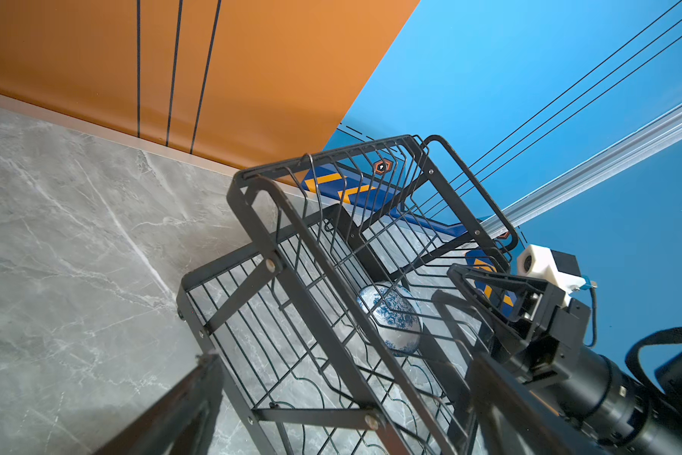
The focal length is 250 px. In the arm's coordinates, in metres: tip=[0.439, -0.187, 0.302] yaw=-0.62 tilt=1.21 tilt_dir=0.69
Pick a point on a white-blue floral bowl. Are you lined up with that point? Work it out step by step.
White-blue floral bowl: pixel (389, 319)
Going straight down, the gripper lands at: (199, 417)
Error right in the picture: about 0.255 m
Error up in the picture: about 0.134 m
Picture right, in the arm's axes = (cos(yaw), sin(yaw)) = (cos(-0.62), sin(-0.62)) = (0.814, -0.581)
Picture up, in the arm's axes = (-sin(yaw), cos(yaw)) = (0.581, 0.814)
Move = error right * picture right + error up * picture up = 0.255 * (0.814, -0.581) + 0.134 * (0.581, 0.814) = (0.285, -0.039) m
New position = tip + move = (0.439, -0.187) + (0.285, -0.039) = (0.724, -0.226) m
Distance to move = sqrt(0.285^2 + (-0.039)^2) = 0.288 m
Lined up (within 0.02 m)? 0.288 >= 0.02, so no
